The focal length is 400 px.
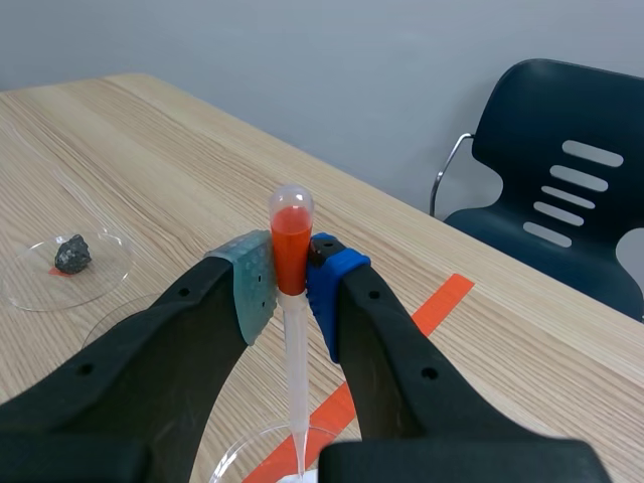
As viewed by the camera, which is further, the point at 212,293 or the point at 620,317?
the point at 620,317

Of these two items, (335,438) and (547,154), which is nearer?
(335,438)

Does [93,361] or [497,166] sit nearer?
[93,361]

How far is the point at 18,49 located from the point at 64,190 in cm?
83.6

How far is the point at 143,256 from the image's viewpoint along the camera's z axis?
33.2 centimetres

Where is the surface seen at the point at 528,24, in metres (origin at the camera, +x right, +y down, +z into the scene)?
(0.379, -0.408, 0.735)

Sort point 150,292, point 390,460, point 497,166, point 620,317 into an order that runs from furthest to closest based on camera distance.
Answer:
point 497,166 → point 620,317 → point 150,292 → point 390,460

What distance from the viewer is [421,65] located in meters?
0.827

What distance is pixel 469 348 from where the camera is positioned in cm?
28.4

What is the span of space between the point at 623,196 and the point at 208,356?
91.7cm

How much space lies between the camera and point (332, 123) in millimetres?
953

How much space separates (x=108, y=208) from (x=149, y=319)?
362mm

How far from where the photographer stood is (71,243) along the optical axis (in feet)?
1.012

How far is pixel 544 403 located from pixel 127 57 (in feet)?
3.474

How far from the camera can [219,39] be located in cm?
87.2

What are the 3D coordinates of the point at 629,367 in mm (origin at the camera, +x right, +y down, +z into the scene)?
(219, 93, 283)

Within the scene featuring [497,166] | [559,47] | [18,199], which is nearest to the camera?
[18,199]

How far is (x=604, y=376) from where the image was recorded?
0.901 ft

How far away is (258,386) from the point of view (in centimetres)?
24.6

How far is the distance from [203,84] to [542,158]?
31.04 inches

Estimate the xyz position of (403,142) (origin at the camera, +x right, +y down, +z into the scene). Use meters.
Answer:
(0.178, -0.233, 0.941)

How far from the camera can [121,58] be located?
927mm

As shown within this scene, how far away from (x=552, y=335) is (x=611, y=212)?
655mm
